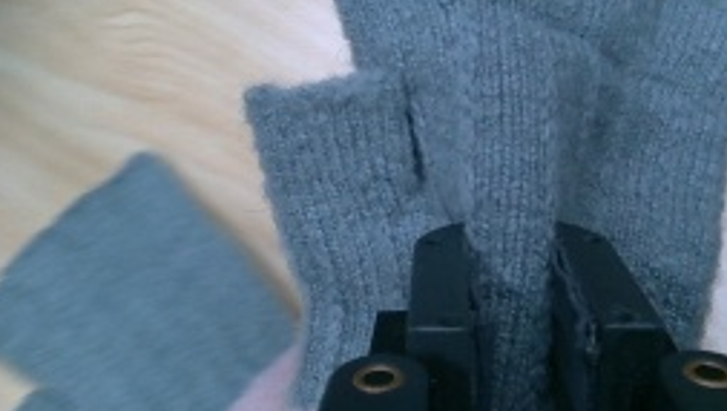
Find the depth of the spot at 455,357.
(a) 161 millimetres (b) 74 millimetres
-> b
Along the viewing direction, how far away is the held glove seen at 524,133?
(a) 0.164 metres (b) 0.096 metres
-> b
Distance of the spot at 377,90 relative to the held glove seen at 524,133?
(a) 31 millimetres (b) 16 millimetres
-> a
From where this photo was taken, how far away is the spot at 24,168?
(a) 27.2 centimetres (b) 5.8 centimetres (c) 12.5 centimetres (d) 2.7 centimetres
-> a
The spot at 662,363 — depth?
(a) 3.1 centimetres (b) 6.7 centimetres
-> b
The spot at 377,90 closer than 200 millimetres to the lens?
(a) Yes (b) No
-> a
